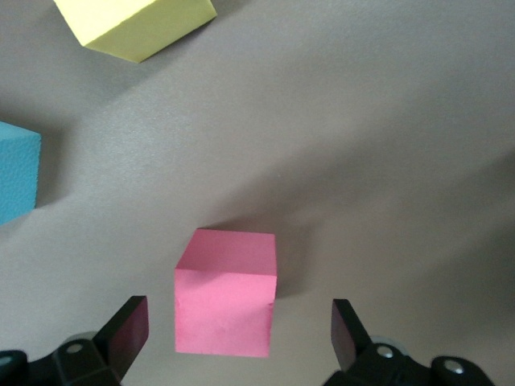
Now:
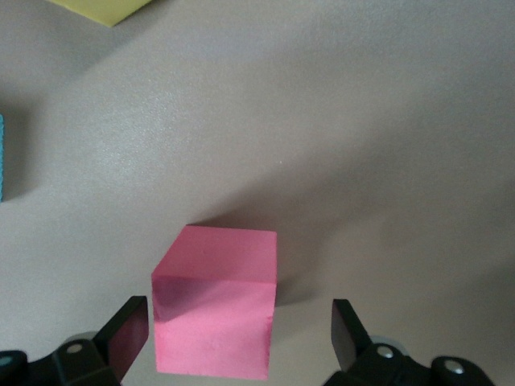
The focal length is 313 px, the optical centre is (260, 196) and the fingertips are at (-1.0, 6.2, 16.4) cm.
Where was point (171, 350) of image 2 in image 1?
[188, 332]
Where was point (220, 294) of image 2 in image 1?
[230, 286]
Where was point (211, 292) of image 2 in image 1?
[221, 284]
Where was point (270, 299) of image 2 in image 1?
[272, 289]
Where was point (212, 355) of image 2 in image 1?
[222, 337]
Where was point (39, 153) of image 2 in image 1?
[70, 166]
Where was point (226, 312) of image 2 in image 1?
[235, 300]
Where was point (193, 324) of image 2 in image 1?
[207, 310]
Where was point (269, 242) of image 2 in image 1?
[269, 242]
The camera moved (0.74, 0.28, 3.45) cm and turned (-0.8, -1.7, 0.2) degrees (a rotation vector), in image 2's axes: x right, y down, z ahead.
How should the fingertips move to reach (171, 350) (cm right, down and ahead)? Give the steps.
In image 1: (188, 332)
Lens distortion: small
Corrected for the turn = (188, 332) rotated by (0.8, 1.7, -0.2) degrees = (199, 326)
Parallax in x = 199 − 171 = 28 px
Pixels from centre = 199 − 260 = -61 px
Depth = (focal length × move right − pixels from centre × move ahead) ÷ parallax = (313 × 0.74 − (-61) × 3.45) ÷ 28 = (231.62 − (-210.45)) ÷ 28 = 442.07 ÷ 28 = 15.8 cm
Right of the camera = (x − centre x) × depth ÷ focal length = (171 − 260) × 15.8 ÷ 313 = -4.5 cm
Down from the camera = (y − centre y) × depth ÷ focal length = (350 − 196) × 15.8 ÷ 313 = 7.8 cm
From the fingertips = (right, down, depth) − fingertips = (-4.5, 7.8, 15.8) − (-1.0, 6.2, 16.4) = (-3.5, 1.6, -0.6) cm
Is that point where the fingertips would close? maybe
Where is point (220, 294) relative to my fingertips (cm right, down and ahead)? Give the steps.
In image 1: (230, 286)
Lens distortion: small
Corrected for the turn = (230, 286) rotated by (0.8, 1.7, -0.2) degrees = (240, 281)
Parallax in x = 240 − 220 = 20 px
Pixels from centre = 240 − 260 = -20 px
Depth = (focal length × move right − pixels from centre × move ahead) ÷ parallax = (313 × 0.74 − (-20) × 3.45) ÷ 20 = (231.62 − (-69)) ÷ 20 = 300.62 ÷ 20 = 15.0 cm
Right of the camera = (x − centre x) × depth ÷ focal length = (220 − 260) × 15.0 ÷ 313 = -1.9 cm
Down from the camera = (y − centre y) × depth ÷ focal length = (294 − 196) × 15.0 ÷ 313 = 4.7 cm
From the fingertips = (right, down, depth) − fingertips = (-1.9, 4.7, 15.0) − (-1.0, 6.2, 16.4) = (-0.9, -1.5, -1.4) cm
Is that point where the fingertips would close? maybe
